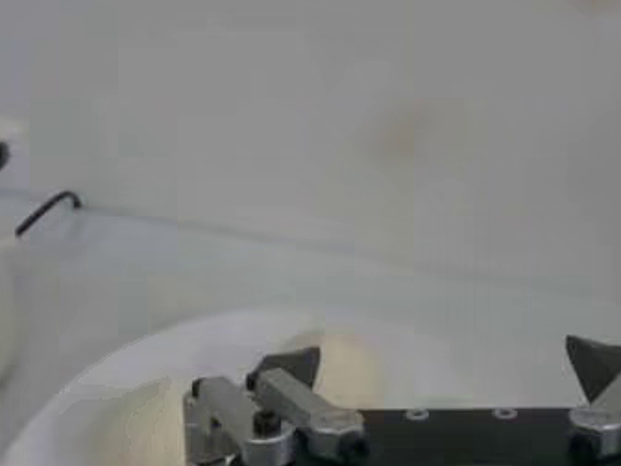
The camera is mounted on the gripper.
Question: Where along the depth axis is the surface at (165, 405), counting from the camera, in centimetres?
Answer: About 42.6 cm

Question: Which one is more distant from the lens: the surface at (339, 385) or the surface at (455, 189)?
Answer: The surface at (455, 189)

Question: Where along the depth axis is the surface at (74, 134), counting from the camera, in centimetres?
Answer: About 68.2 cm

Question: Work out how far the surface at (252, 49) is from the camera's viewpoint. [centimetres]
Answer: About 60.2 cm

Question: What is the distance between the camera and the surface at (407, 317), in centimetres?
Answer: About 57.8 cm

